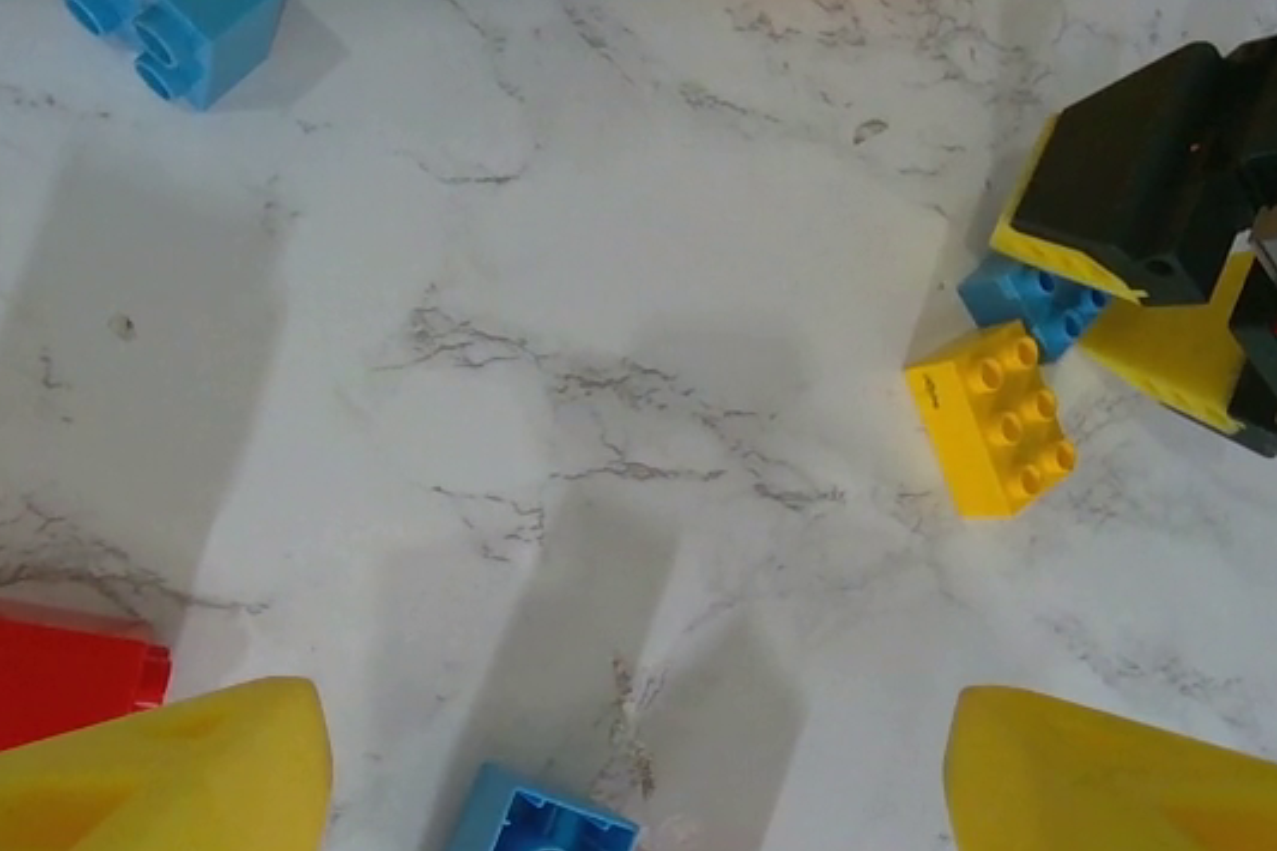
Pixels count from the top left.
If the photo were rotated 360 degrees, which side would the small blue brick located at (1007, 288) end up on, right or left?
Right
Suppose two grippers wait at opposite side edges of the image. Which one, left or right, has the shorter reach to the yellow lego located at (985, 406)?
Right
